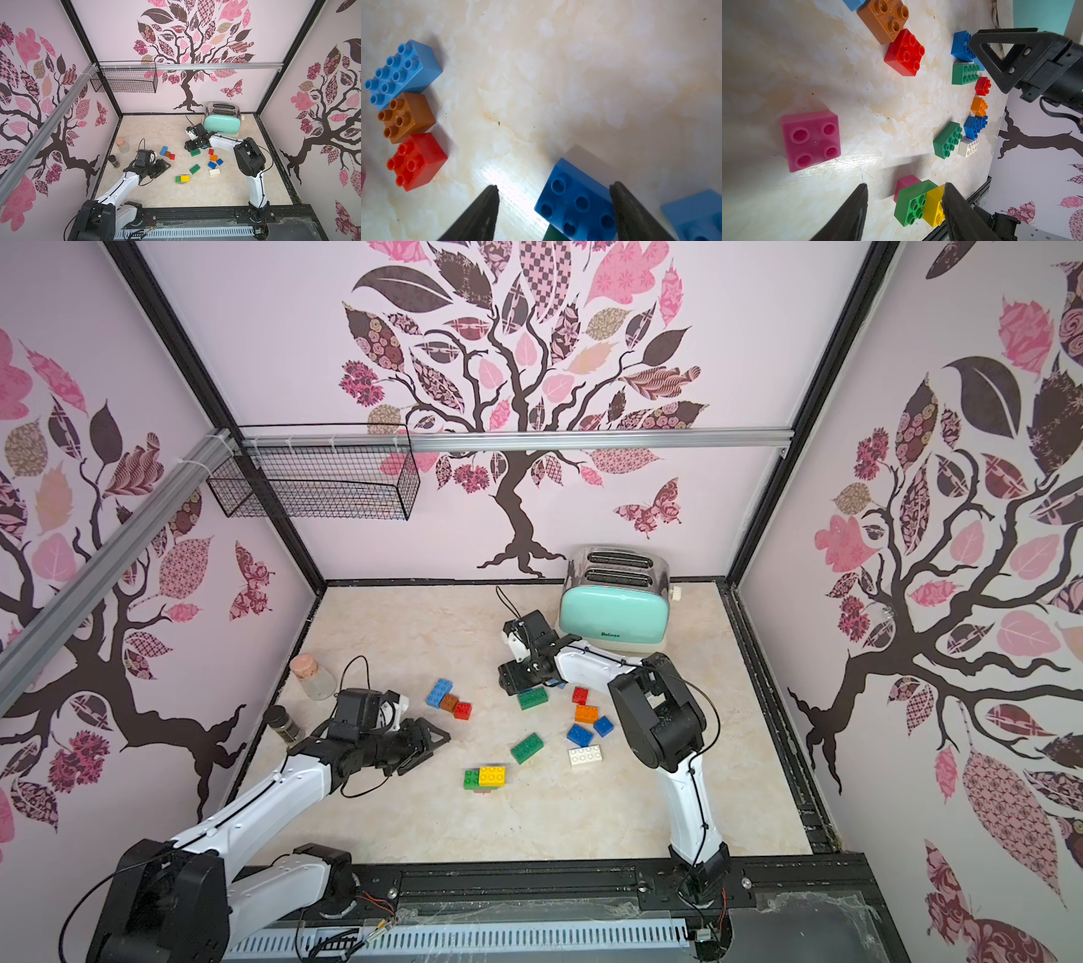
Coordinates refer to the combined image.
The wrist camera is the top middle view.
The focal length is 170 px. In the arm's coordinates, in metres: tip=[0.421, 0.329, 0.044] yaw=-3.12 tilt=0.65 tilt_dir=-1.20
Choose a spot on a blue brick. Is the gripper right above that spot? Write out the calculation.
Blue brick: at (577, 203)
Going straight down, the gripper lands at: (560, 189)
Offset right in the image ≈ 0.010 m
Offset up in the image ≈ -0.006 m
Image right, in the arm's axes = (cos(yaw), sin(yaw)) = (cos(-3.12), sin(-3.12)) = (-1.000, -0.022)
Image up, in the arm's axes = (-sin(yaw), cos(yaw)) = (0.022, -1.000)
Move = offset right × image right + offset up × image up = 0.010 × (-1.000, -0.022) + (-0.006) × (0.022, -1.000) = (-0.010, 0.006) m
New position = tip + move = (0.421, 0.329) + (-0.010, 0.006) = (0.411, 0.335) m
Length of the move = √((-0.010)² + 0.006²) = 0.012 m
Lined up (within 0.02 m)? 0.012 < 0.02, so yes
